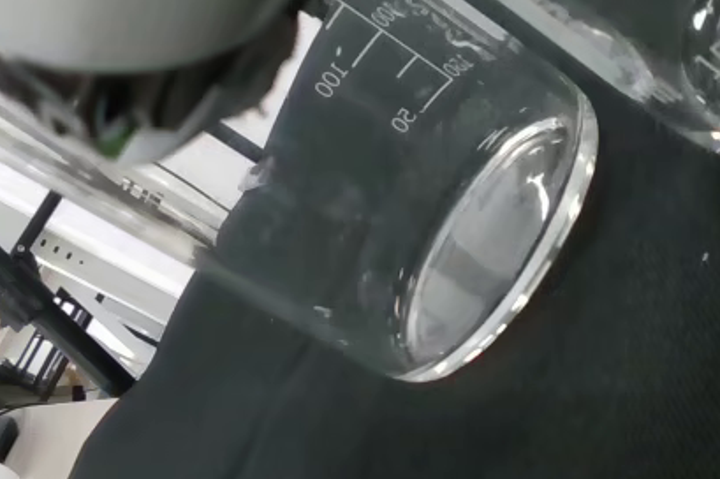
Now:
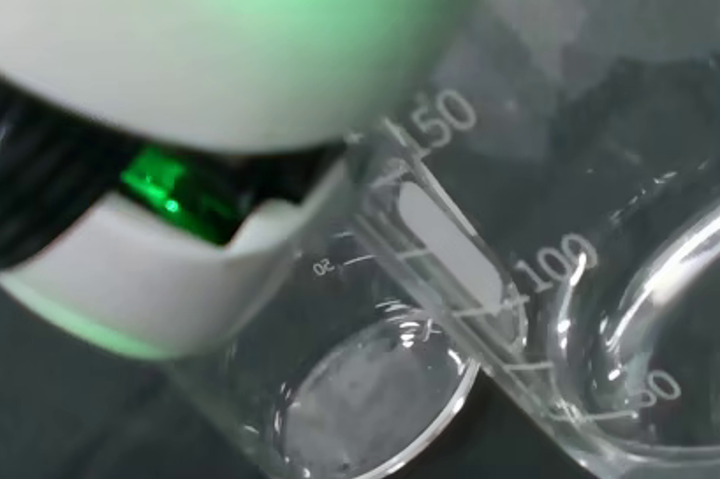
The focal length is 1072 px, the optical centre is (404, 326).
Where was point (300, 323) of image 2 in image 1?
[391, 193]
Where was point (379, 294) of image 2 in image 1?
[475, 126]
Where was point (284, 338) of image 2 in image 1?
[377, 217]
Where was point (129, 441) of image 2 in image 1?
[283, 406]
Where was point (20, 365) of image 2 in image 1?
[207, 382]
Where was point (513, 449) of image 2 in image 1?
[643, 218]
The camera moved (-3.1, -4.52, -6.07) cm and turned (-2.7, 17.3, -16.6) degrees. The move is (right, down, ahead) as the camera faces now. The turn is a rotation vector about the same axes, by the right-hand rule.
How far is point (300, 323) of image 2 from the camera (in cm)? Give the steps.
Same point in image 1: (391, 193)
Lens distortion: small
Corrected for the turn = (391, 193) rotated by (2.7, -17.3, 16.6) degrees = (109, 88)
Disparity in y = 88 − 323 = -235 px
Pixels from centre = 88 − 326 = -238 px
Depth = (focal length × move down − pixels from centre × move ahead) ÷ disparity = (1072 × (-4.52) − (-238) × (-6.07)) ÷ (-235) = (-4845.44 − 1444.66) ÷ (-235) = -6290.1 ÷ (-235) = 26.8 cm
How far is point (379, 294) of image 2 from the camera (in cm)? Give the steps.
Same point in image 1: (475, 126)
Lens distortion: small
Corrected for the turn = (475, 126) rotated by (2.7, -17.3, 16.6) degrees = (214, 51)
Disparity in y = 51 − 294 = -243 px
Pixels from centre = 51 − 326 = -275 px
Depth = (focal length × move down − pixels from centre × move ahead) ÷ disparity = (1072 × (-4.52) − (-275) × (-6.07)) ÷ (-243) = (-4845.44 − 1669.25) ÷ (-243) = -6514.69 ÷ (-243) = 26.8 cm
